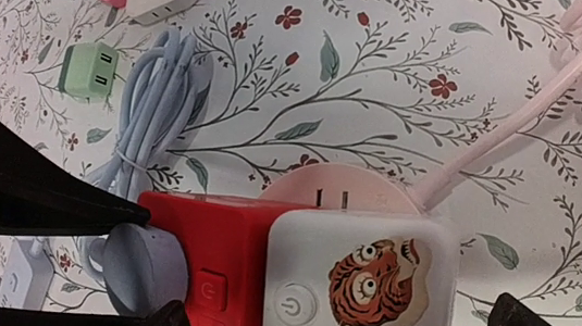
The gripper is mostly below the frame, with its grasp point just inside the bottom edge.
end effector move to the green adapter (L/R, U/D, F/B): 18.7 cm to the left, then 3.5 cm up, then 17.6 cm forward
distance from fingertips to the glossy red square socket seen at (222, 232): 4.7 cm
